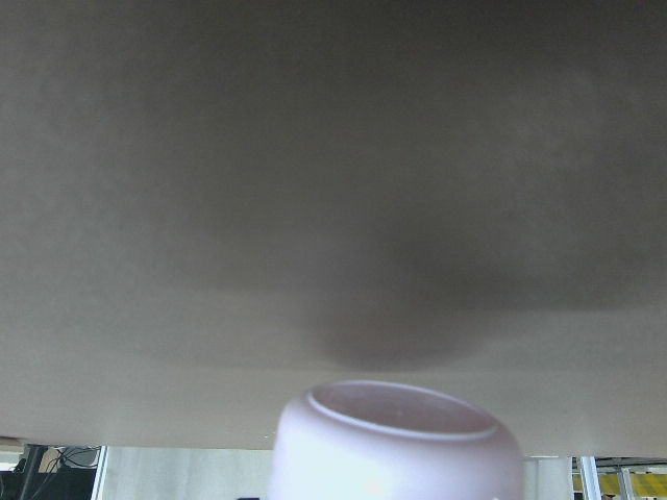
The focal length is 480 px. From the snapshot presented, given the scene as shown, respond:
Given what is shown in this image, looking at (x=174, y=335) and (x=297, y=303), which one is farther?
(x=174, y=335)

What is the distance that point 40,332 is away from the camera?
11.4 centimetres

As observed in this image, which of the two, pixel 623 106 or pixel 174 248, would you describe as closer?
pixel 623 106

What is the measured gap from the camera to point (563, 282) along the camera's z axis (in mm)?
78

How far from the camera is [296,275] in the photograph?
7.8cm

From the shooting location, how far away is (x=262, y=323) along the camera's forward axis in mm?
103

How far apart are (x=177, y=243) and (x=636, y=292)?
0.242ft

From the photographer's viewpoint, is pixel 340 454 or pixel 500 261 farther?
pixel 340 454

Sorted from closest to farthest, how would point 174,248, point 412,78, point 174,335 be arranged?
point 412,78, point 174,248, point 174,335

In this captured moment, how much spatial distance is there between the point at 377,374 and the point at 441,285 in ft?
0.256

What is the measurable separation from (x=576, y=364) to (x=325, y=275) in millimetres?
92

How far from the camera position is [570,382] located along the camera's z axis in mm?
157

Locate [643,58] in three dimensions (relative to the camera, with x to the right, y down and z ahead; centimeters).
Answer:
(2.3, -1.5, 3.7)

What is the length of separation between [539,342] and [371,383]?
0.137 ft

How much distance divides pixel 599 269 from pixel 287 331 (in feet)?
0.210

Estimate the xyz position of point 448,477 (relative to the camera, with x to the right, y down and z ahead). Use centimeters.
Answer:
(2.0, 4.0, 8.6)

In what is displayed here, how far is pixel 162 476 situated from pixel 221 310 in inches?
47.97

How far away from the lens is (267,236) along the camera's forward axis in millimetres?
65

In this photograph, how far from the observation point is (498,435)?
9.8 cm

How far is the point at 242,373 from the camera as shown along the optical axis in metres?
0.154

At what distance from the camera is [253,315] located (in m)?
0.098

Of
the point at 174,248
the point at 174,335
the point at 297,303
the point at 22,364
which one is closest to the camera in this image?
the point at 174,248

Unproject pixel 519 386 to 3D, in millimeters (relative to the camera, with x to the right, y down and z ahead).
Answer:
(64, 46, 168)
